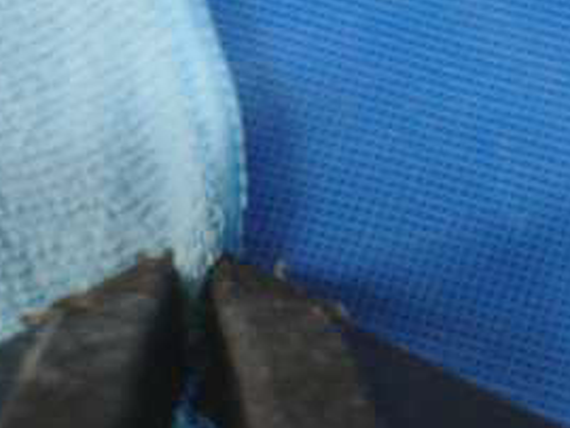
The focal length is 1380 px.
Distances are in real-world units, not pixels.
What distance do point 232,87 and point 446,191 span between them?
0.032 meters

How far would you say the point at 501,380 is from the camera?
0.173 metres

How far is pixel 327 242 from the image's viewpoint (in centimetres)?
17.6

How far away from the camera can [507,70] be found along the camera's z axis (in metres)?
0.187

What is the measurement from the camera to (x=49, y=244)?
0.533ft

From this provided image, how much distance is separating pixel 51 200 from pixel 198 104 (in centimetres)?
2.1

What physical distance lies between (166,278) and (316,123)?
0.039 meters

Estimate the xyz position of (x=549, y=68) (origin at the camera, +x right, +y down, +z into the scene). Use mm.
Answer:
(35, -19, 188)

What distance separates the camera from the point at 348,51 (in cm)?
18.5

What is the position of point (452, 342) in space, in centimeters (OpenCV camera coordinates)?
(2.1, 1.6, 17.4)

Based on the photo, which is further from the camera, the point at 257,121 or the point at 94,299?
the point at 257,121

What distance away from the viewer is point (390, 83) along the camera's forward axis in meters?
0.184

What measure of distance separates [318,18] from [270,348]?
0.075 meters

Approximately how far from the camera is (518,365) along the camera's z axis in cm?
17.4

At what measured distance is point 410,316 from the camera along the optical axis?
17.5 centimetres

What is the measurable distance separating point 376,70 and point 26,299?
0.057 metres

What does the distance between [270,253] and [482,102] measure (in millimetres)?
36

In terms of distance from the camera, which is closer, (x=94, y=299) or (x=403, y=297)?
(x=94, y=299)

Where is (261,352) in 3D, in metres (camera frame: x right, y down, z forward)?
(-0.002, 0.012, 0.120)

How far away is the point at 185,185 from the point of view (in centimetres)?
16.2
